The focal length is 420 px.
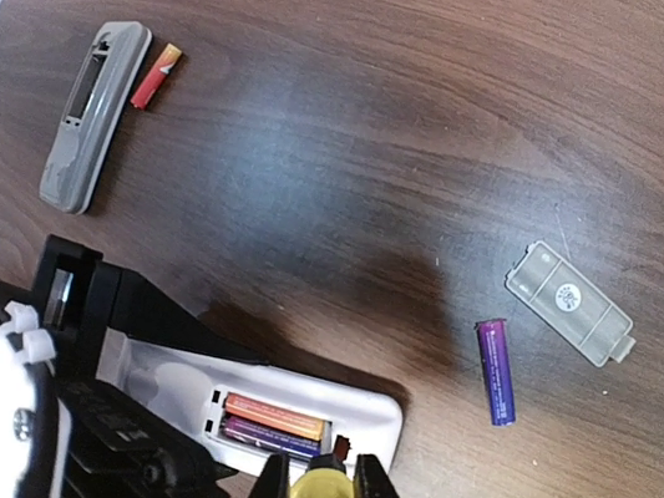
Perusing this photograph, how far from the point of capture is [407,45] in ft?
0.604

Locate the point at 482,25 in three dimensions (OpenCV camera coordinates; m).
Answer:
(0.072, -0.106, 0.173)

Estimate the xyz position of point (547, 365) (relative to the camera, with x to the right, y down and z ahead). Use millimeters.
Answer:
(89, 48, 154)

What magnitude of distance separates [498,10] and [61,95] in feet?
1.013

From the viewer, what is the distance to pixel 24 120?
28.7cm

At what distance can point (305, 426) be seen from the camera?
0.164m

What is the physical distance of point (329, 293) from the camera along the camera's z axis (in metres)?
0.187

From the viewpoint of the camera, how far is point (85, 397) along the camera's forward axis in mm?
77

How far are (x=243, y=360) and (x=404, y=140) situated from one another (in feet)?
0.384

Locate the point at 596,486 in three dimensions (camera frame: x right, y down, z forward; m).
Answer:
(0.117, 0.103, 0.140)

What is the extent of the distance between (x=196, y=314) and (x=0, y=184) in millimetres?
255

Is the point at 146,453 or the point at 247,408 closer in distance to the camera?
the point at 146,453

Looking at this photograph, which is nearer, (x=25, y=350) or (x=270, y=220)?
(x=25, y=350)

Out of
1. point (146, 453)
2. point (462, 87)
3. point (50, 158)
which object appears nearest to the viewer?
point (146, 453)

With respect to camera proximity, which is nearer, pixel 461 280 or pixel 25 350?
pixel 25 350

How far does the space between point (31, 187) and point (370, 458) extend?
320 millimetres

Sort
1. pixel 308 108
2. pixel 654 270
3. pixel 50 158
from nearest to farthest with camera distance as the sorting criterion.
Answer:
pixel 654 270 → pixel 308 108 → pixel 50 158

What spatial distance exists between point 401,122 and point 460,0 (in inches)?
2.89

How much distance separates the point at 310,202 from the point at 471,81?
3.65 inches

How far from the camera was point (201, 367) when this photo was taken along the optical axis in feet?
0.544

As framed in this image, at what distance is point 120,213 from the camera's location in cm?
23.2

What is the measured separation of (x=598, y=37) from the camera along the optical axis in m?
0.155

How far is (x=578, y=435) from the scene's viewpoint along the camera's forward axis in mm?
146
